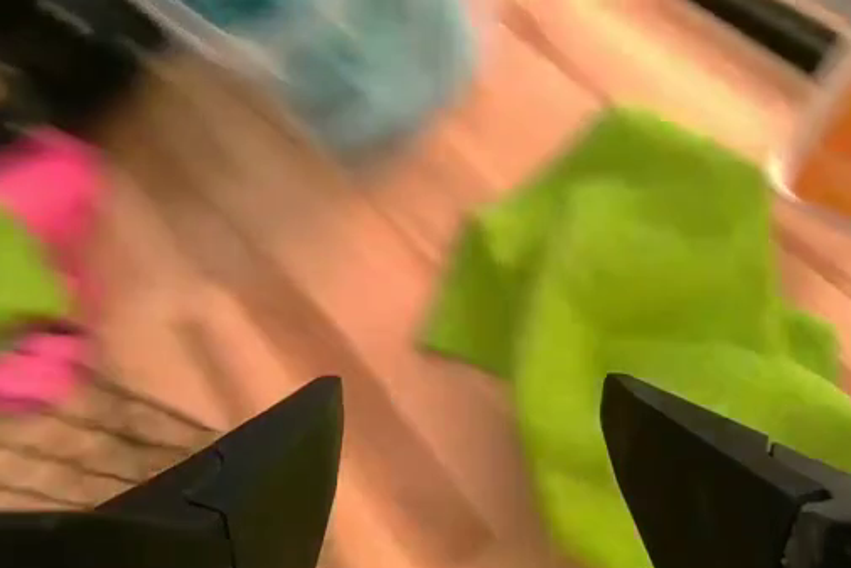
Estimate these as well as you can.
- Which direction, right or left, would a camera pan that heads away from the green towel at (610, 278)?
= left
- If this photo were printed on thin paper and viewed from the back against a light, which side would the pink microfiber towel at (37, 176) be on, right or left?
= right
